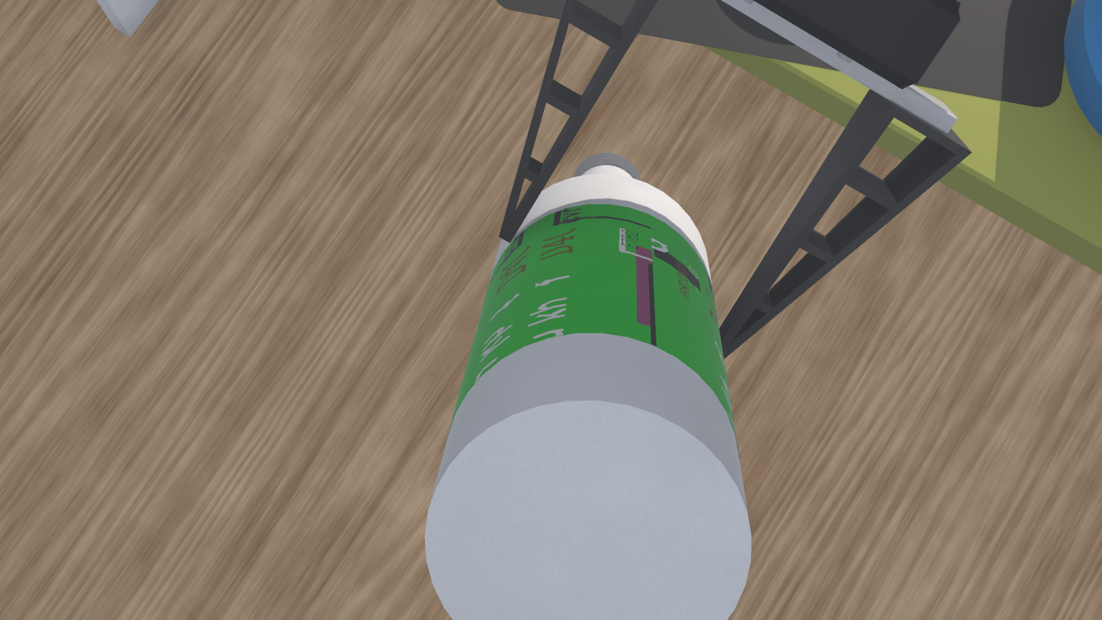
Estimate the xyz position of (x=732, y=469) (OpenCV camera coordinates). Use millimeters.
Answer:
(42, 37, 329)

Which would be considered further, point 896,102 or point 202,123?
point 202,123

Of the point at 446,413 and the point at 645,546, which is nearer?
the point at 645,546

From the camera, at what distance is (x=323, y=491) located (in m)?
1.323

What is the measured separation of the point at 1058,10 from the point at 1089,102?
5.8cm

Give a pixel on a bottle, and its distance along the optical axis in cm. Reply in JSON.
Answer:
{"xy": [593, 422], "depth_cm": 31.9}

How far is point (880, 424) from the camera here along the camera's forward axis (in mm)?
1340

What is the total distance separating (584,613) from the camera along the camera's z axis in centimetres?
33.7

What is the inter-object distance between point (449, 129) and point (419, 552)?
0.416 meters

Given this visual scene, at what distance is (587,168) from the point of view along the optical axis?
591 millimetres

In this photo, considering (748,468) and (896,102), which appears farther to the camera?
(748,468)

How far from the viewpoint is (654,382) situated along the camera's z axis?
334 mm

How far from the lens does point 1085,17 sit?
688mm

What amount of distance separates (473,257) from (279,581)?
1.160ft

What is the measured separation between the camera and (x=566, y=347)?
34.7 centimetres

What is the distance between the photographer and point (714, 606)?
0.335m

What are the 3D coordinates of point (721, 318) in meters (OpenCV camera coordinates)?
(0.163, 0.008, 1.365)

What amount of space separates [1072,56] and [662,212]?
33.5 cm
